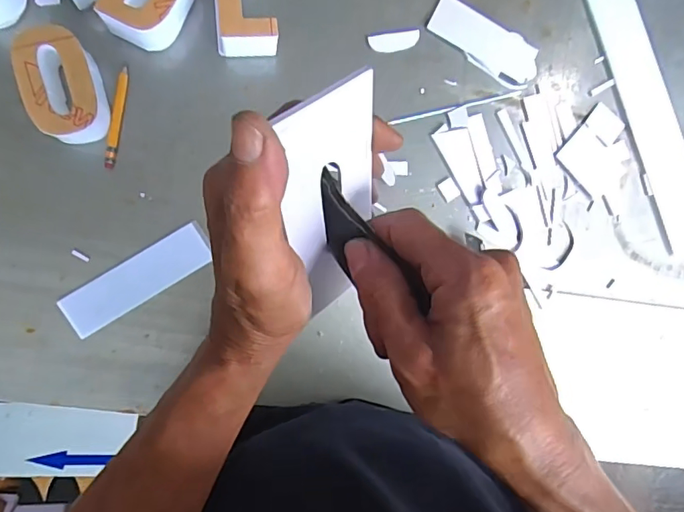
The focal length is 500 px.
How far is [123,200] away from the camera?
445mm

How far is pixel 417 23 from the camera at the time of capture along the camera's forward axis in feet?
1.580

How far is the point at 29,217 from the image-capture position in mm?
424

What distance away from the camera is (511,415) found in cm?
20.4

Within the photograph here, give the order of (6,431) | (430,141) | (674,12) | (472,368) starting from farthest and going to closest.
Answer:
(6,431) → (674,12) → (430,141) → (472,368)

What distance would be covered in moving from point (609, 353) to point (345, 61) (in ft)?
1.305

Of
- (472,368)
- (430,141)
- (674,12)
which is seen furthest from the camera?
(674,12)

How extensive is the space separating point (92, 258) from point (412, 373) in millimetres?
338

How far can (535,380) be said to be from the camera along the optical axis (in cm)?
21.0

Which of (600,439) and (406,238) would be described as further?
(600,439)

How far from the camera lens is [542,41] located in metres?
0.500

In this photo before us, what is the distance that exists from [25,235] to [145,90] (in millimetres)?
161

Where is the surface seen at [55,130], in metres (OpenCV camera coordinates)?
(-0.225, -0.099, 0.394)

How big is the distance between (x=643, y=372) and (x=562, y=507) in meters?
0.395

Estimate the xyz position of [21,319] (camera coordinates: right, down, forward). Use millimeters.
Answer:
(-270, 53, 424)

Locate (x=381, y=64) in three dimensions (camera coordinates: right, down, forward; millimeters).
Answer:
(38, -183, 479)

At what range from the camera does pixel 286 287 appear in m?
0.211

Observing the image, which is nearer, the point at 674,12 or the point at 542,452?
the point at 542,452

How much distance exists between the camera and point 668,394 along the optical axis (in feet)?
1.758

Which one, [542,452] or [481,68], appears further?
[481,68]

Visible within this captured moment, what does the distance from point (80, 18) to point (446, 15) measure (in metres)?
0.331

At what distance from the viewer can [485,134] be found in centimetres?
49.2

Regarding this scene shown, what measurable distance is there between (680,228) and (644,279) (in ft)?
0.220
